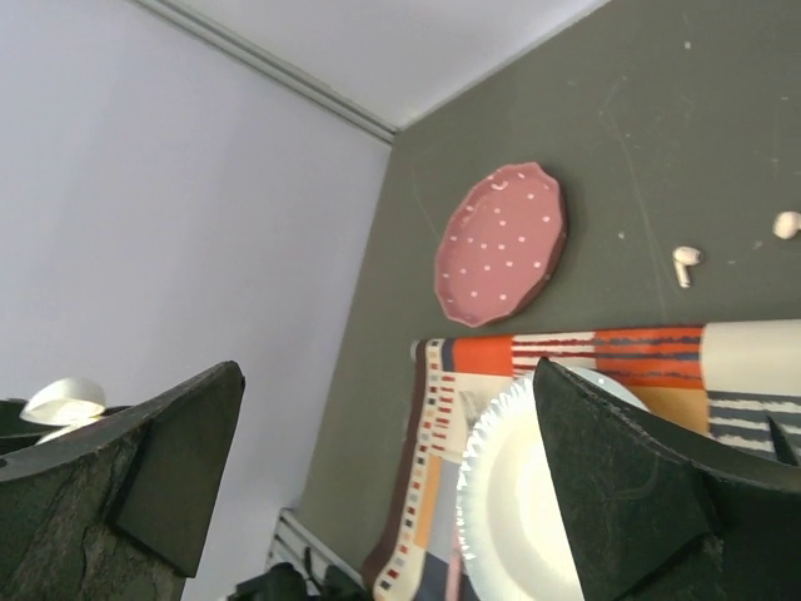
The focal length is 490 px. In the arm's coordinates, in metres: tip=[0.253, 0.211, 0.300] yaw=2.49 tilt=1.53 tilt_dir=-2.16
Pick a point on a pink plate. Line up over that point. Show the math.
Pink plate: at (505, 237)
Spot straight below the gripper: (779, 507)
Offset right in the picture: about -0.149 m
Offset up in the picture: about 0.319 m
Picture right, in the arm's axes = (cos(yaw), sin(yaw)) = (cos(2.49), sin(2.49)) = (-0.795, 0.606)
Picture up, in the arm's axes = (-sin(yaw), cos(yaw)) = (-0.606, -0.795)
Move = offset right * picture right + offset up * picture up = -0.149 * (-0.795, 0.606) + 0.319 * (-0.606, -0.795) = (-0.075, -0.344) m
Target = tip + move = (0.253, 0.211) + (-0.075, -0.344) = (0.178, -0.133) m
Length of the move = sqrt((-0.075)^2 + (-0.344)^2) = 0.352 m
Lined up to begin with (within 0.02 m)? 0.352 >= 0.02, so no
